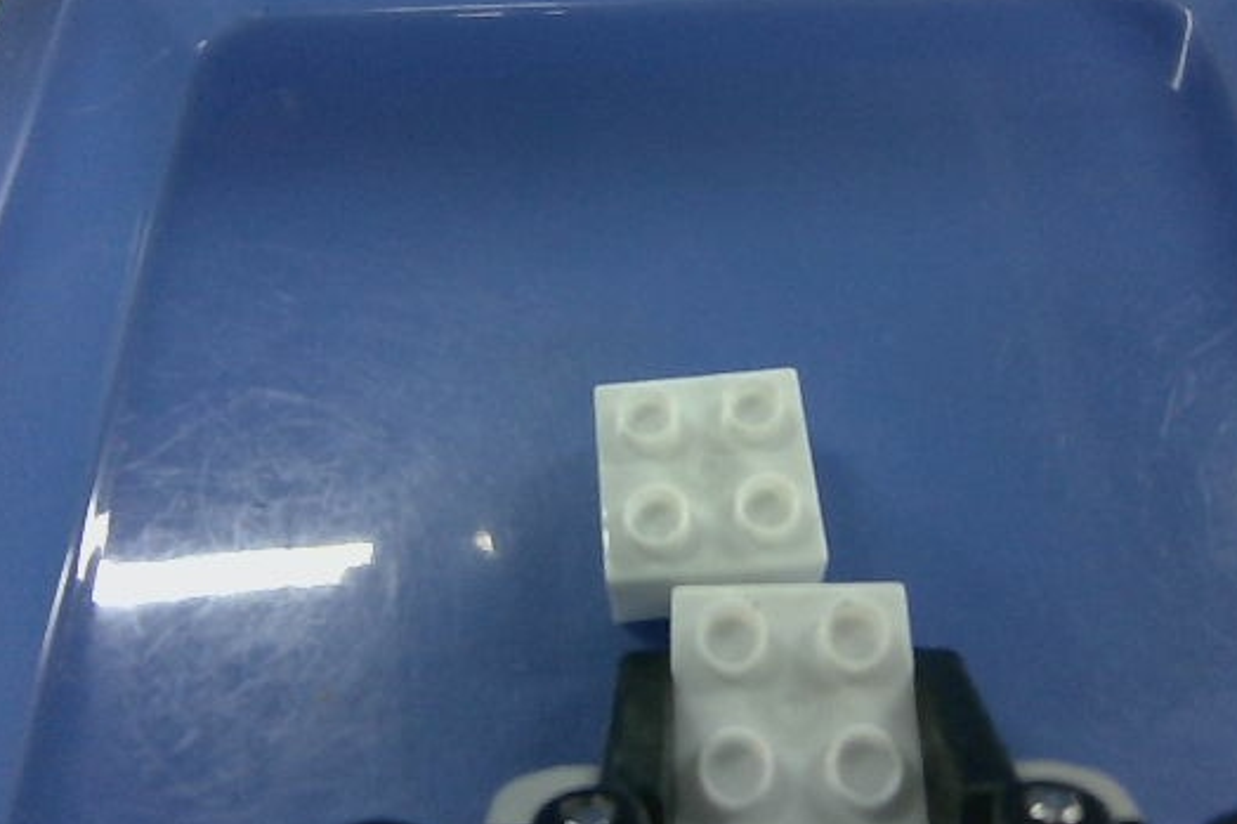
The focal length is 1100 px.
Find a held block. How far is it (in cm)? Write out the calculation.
Position in the image: (796, 714)
Edges: (673, 719), (916, 712)
Size in pixels = √((916 − 673)² + (719 − 712)²) = 243 px
Real size ≈ 3.1 cm
Distance from the camera = focal length × real size / size in pixels = 1100 × 3.1 / 243 = 14.0 cm
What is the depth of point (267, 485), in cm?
18.3
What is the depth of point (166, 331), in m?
0.20
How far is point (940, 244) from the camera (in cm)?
21.0
